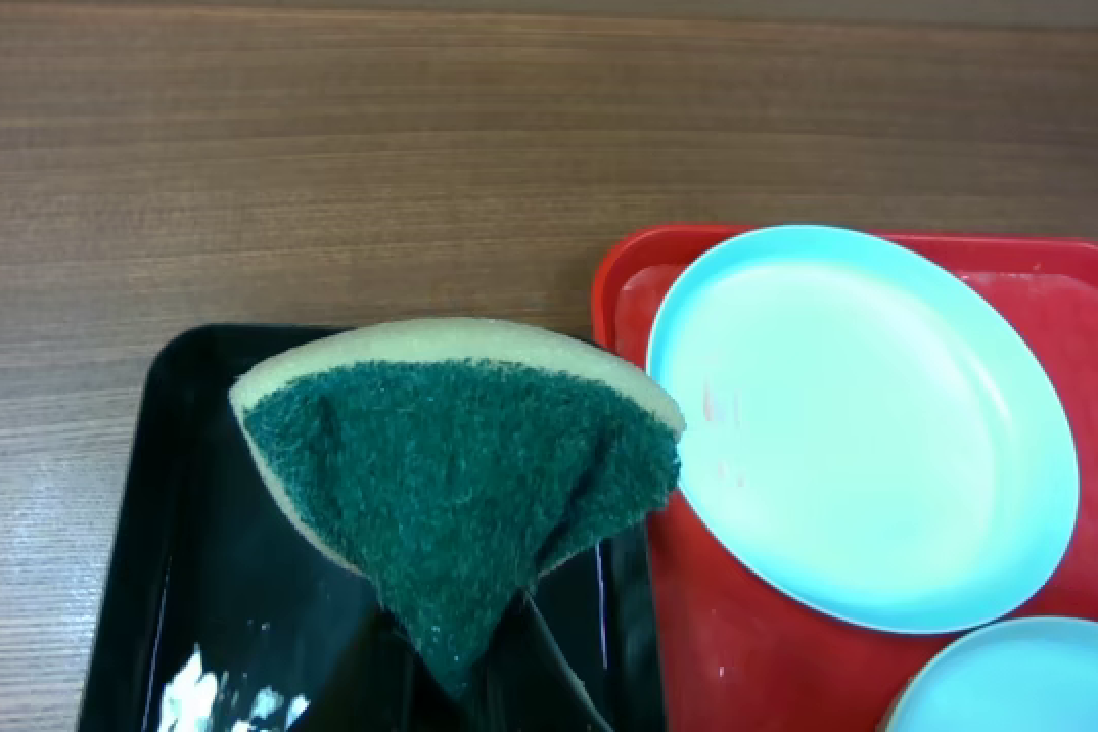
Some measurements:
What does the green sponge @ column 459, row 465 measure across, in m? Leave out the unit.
0.038
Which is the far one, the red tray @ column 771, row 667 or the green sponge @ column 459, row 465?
red tray
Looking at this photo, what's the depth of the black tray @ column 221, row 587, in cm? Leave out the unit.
25.7
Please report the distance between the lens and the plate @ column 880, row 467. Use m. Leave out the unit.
0.293
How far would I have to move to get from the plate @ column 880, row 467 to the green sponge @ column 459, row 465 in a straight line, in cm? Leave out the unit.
29.1
